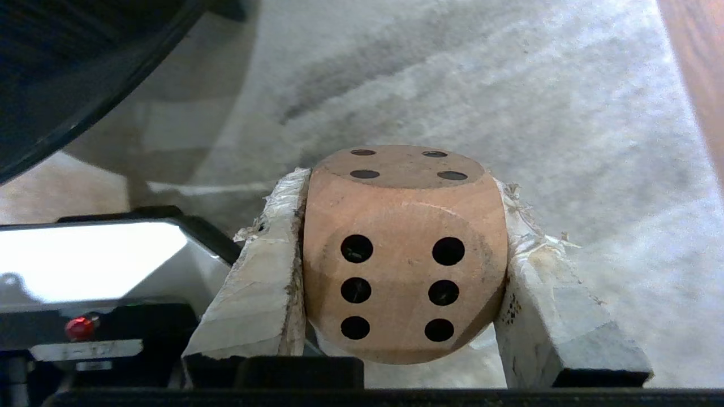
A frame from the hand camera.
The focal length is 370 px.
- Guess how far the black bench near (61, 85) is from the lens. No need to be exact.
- It's about 231 mm away.
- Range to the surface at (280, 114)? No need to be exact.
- 655 mm, roughly.
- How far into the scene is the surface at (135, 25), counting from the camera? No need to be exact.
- Its depth is about 231 mm.
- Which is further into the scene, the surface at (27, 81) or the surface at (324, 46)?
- It would be the surface at (324, 46).
